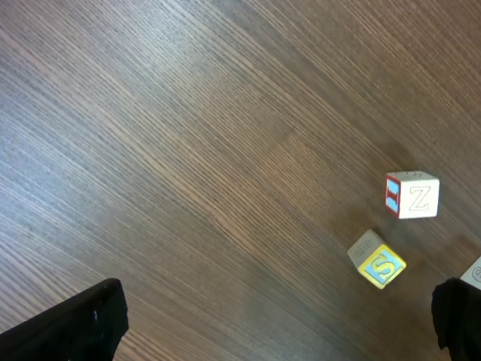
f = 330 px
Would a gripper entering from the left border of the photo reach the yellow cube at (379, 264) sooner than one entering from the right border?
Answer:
no
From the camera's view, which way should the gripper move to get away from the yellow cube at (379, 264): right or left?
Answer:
left
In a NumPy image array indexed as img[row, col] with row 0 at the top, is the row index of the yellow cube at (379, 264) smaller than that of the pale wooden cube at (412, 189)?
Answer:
no
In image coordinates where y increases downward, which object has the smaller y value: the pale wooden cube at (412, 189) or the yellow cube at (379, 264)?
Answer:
the pale wooden cube
